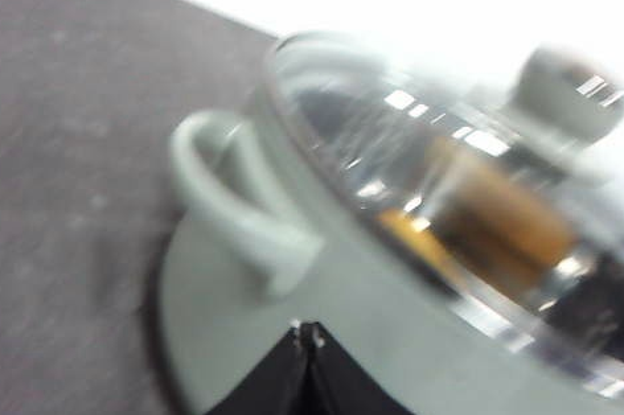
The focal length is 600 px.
How far forward until the jaws are level with the lid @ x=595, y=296, in cm? Digits only.
17.9

Is the lid located at the right of the gripper, in this picture? Write 1 for yes and 0 for no.
1

